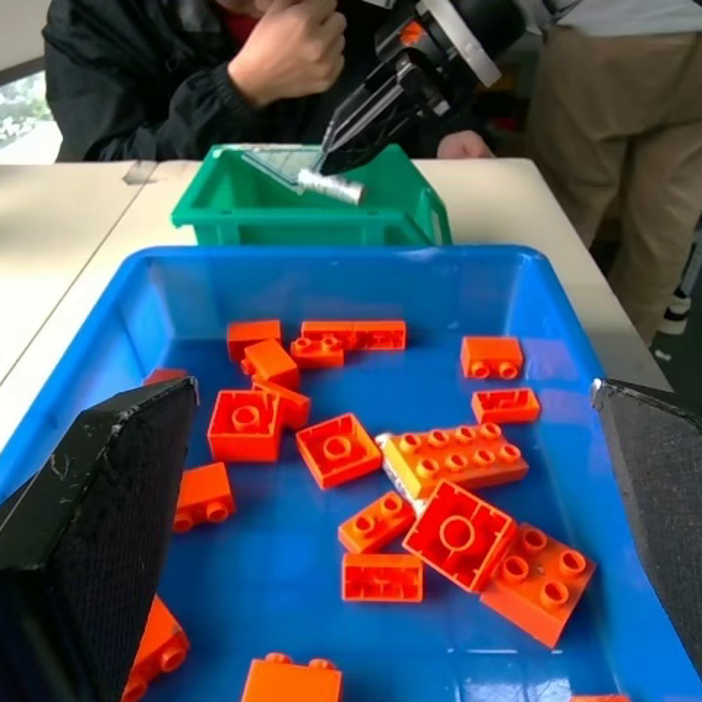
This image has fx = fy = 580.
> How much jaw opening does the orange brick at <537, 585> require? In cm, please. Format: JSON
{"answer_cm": 2.8}
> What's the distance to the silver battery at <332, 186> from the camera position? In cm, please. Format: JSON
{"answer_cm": 37.8}
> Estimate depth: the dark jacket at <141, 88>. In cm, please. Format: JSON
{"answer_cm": 68.6}
